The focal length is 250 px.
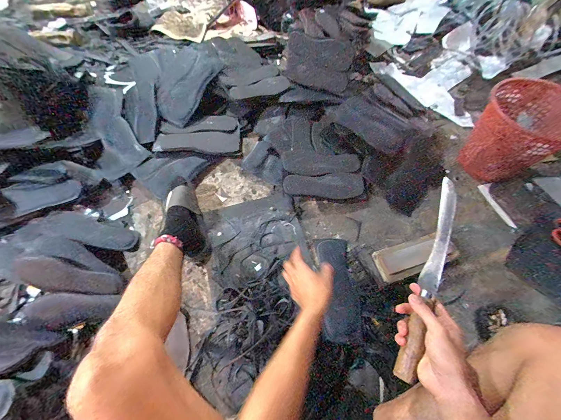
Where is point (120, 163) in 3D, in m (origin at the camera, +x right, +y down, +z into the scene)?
(-0.531, -0.154, 0.827)

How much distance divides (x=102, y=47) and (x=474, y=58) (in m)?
1.754

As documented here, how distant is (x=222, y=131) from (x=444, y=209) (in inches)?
29.47

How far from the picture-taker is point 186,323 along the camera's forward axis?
0.632m

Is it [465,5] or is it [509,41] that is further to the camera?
[465,5]

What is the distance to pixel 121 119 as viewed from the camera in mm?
901

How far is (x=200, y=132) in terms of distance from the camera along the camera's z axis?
89.8 centimetres

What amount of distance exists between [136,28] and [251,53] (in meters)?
0.613

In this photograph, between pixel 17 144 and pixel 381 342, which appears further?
pixel 17 144

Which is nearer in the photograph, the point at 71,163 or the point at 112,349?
the point at 112,349

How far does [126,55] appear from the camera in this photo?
1.084 metres

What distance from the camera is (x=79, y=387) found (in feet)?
0.957

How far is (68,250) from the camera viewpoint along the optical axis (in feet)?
2.140

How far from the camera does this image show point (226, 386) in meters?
0.552

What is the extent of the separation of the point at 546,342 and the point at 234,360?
0.561 meters

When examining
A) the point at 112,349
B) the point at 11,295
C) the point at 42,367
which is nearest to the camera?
the point at 112,349

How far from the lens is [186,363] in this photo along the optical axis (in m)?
0.584

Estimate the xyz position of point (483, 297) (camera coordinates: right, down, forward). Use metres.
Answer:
(0.553, 0.238, 0.680)

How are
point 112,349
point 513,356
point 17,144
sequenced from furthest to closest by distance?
point 17,144 > point 513,356 > point 112,349

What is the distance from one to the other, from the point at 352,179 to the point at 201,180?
50.2 cm

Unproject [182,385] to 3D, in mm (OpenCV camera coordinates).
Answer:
(-141, 253, 359)

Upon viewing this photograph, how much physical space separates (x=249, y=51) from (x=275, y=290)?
1007 millimetres

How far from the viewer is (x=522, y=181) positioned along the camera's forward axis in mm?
814
